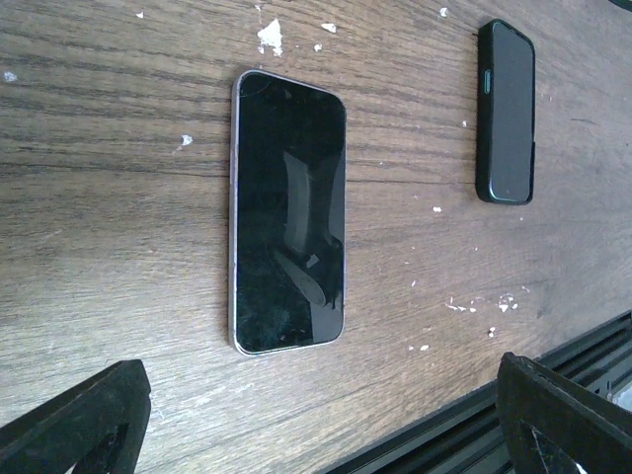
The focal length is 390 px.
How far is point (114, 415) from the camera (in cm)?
7.9
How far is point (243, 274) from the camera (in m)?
0.194
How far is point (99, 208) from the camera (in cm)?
16.5
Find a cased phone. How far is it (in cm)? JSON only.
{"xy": [505, 114], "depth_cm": 32.4}
